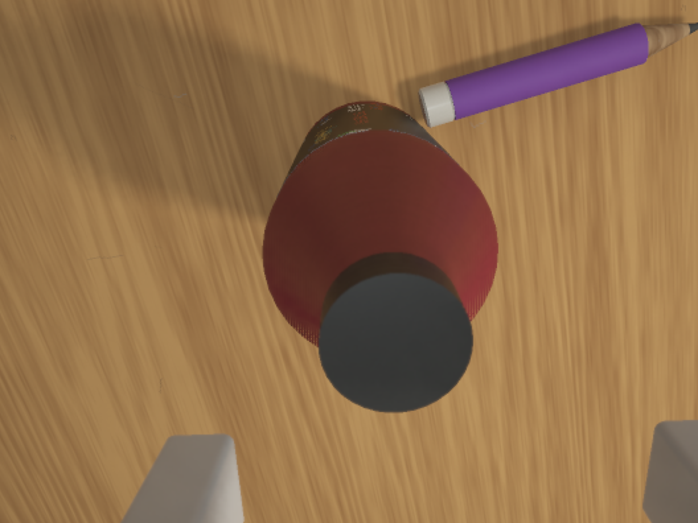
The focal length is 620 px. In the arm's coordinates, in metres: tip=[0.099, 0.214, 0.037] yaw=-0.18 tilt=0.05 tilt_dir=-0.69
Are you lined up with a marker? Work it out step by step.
Marker: pixel (547, 70)
Spot straight below the gripper: (417, 354)
Error right in the picture ≈ 0.069 m
Error up in the picture ≈ 0.057 m
Picture right, in the arm's axes = (cos(yaw), sin(yaw)) = (cos(-0.18), sin(-0.18)) = (0.984, -0.179)
Picture up, in the arm's axes = (-sin(yaw), cos(yaw)) = (0.179, 0.984)
Move = error right · picture right + error up · picture up = 0.069 · (0.984, -0.179) + 0.057 · (0.179, 0.984) = (0.078, 0.044) m
New position = tip + move = (0.099, 0.214) + (0.078, 0.044) = (0.177, 0.258) m
Length of the move = √(0.078² + 0.044²) = 0.090 m
Lined up (within 0.02 m)? 0.090 ≥ 0.02, so no
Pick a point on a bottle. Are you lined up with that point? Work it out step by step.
Bottle: pixel (385, 299)
Spot straight below the gripper: (417, 354)
Error right in the picture ≈ -0.008 m
Error up in the picture ≈ 0.024 m
Picture right, in the arm's axes = (cos(yaw), sin(yaw)) = (cos(-0.18), sin(-0.18)) = (0.984, -0.179)
Picture up, in the arm's axes = (-sin(yaw), cos(yaw)) = (0.179, 0.984)
Move = error right · picture right + error up · picture up = -0.008 · (0.984, -0.179) + 0.024 · (0.179, 0.984) = (-0.004, 0.025) m
New position = tip + move = (0.099, 0.214) + (-0.004, 0.025) = (0.095, 0.239) m
Length of the move = √((-0.004)² + 0.025²) = 0.025 m
Lined up (within 0.02 m)? 0.025 ≥ 0.02, so no
